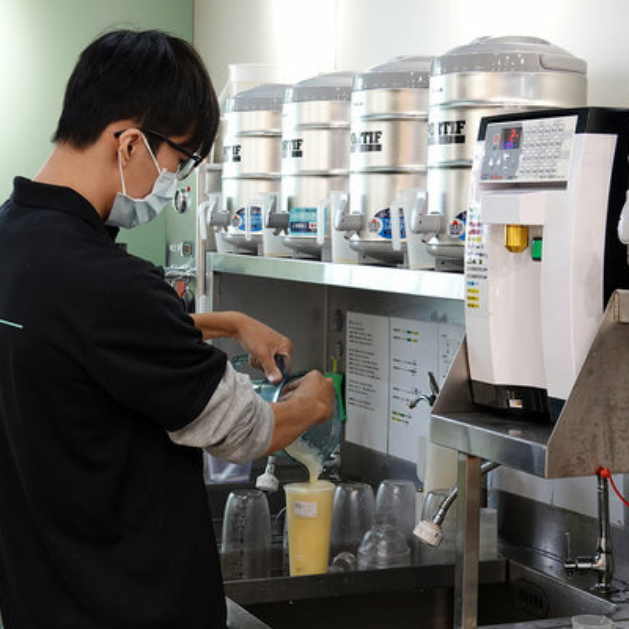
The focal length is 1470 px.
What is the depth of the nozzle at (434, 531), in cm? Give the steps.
Opposite edges: (433, 490), (425, 562)
Real span ≈ 12.5 cm
Apparent span = sqrt((433 - 425)^2 + (562 - 490)^2) = 72 px
Depth = focal length * real span / apparent span = 1470 * 12.5 / 72 = 255.2 cm
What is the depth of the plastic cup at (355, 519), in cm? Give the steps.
Opposite edges: (357, 481), (350, 552)
Real span ≈ 13.1 cm
Apparent span = sqrt((357 - 350)^2 + (552 - 481)^2) = 71 px
Depth = focal length * real span / apparent span = 1470 * 13.1 / 71 = 271.2 cm
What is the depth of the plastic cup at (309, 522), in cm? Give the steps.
Opposite edges: (309, 482), (312, 575)
Real span ≈ 16.2 cm
Apparent span = sqrt((312 - 309)^2 + (575 - 482)^2) = 93 px
Depth = focal length * real span / apparent span = 1470 * 16.2 / 93 = 256.1 cm
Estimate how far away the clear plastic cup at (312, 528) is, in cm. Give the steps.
Opposite edges: (309, 482), (312, 575)
Real span ≈ 16.2 cm
Apparent span = sqrt((312 - 309)^2 + (575 - 482)^2) = 93 px
Depth = focal length * real span / apparent span = 1470 * 16.2 / 93 = 256.1 cm
